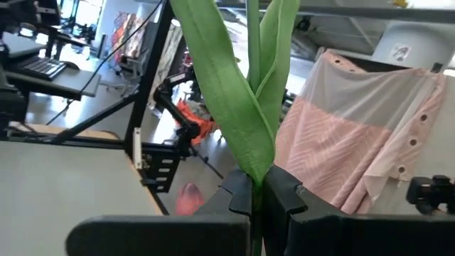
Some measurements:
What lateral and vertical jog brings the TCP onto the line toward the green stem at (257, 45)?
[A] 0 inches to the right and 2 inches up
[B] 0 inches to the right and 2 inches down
A
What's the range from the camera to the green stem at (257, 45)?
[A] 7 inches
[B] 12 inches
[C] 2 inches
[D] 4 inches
D
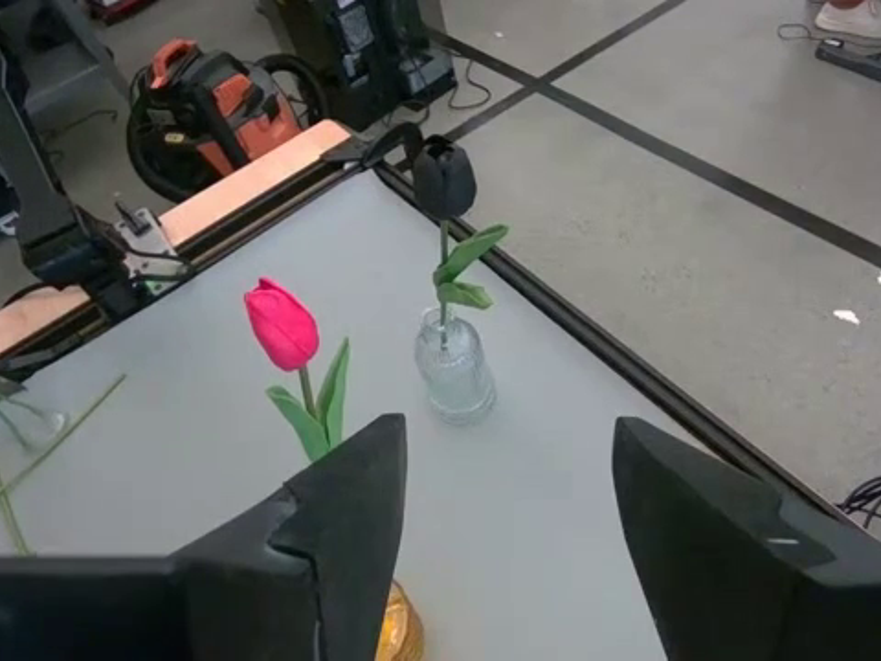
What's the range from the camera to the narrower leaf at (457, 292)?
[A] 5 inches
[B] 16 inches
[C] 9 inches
B
